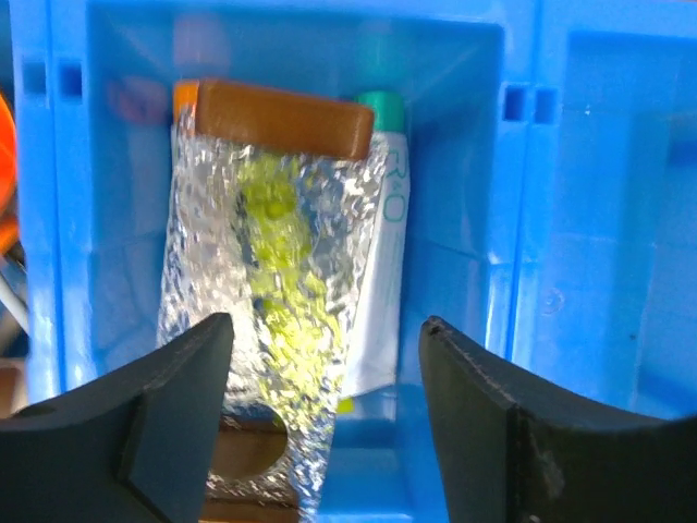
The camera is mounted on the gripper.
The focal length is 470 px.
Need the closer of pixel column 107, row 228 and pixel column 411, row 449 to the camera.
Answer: Pixel column 107, row 228.
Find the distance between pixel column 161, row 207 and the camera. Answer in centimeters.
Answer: 21.0 centimetres.
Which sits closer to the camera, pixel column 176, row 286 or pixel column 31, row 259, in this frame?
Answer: Pixel column 31, row 259.
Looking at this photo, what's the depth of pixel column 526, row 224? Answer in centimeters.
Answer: 16.0 centimetres.
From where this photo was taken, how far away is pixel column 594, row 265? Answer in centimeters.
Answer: 28.7 centimetres.
